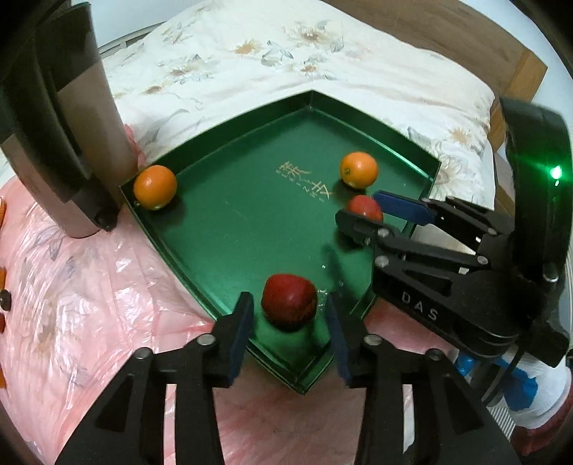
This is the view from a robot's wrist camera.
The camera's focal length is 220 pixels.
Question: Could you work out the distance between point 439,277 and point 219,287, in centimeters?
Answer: 13.9 centimeters

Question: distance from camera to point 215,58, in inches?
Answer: 14.9 inches

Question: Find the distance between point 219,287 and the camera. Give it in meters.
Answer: 0.152 meters

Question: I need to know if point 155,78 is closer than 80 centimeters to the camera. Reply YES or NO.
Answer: YES

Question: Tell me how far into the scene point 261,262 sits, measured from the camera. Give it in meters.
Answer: 0.165 meters

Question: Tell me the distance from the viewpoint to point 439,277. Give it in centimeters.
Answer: 8.0 centimeters

